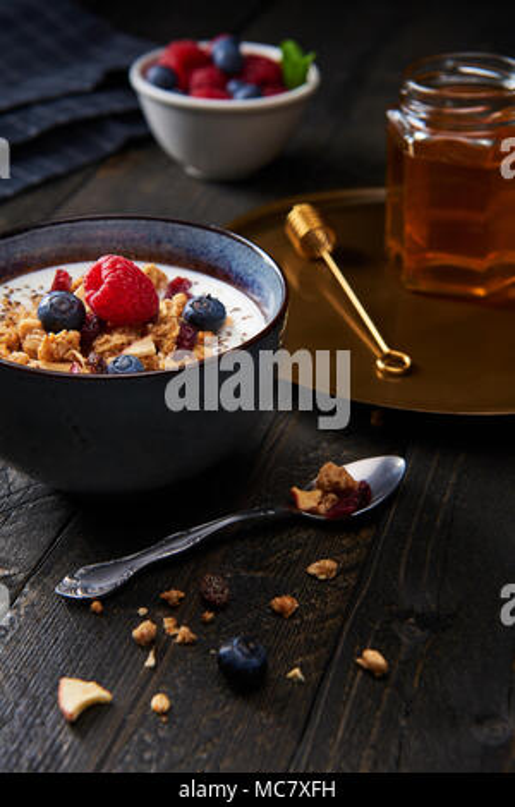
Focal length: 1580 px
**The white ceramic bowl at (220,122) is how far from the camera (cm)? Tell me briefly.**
Maybe 75.8 cm.

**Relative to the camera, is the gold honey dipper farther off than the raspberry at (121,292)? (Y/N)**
Y

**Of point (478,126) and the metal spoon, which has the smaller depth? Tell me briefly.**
The metal spoon, it seems.

